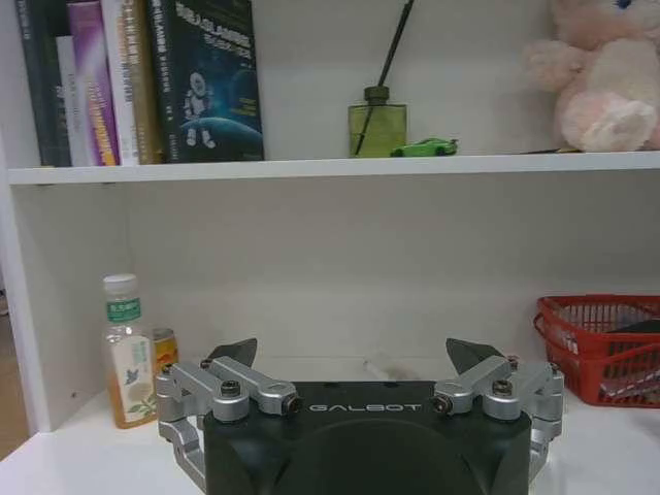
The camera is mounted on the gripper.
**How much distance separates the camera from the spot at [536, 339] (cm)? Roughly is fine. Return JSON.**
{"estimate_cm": 71}

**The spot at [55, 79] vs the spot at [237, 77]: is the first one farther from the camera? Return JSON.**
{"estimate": false}

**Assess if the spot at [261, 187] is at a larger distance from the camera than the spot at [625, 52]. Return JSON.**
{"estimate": true}

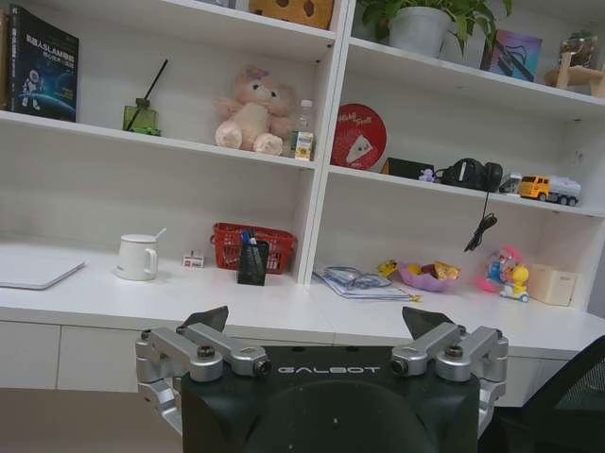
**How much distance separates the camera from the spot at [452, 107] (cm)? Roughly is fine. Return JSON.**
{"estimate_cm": 131}

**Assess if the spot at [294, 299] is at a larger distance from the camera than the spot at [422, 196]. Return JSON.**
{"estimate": false}

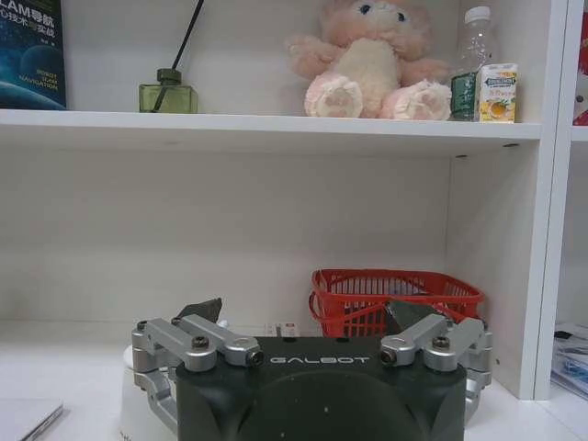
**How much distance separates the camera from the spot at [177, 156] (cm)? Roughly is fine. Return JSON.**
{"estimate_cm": 66}

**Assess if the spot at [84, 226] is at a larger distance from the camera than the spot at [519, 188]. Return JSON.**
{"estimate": true}

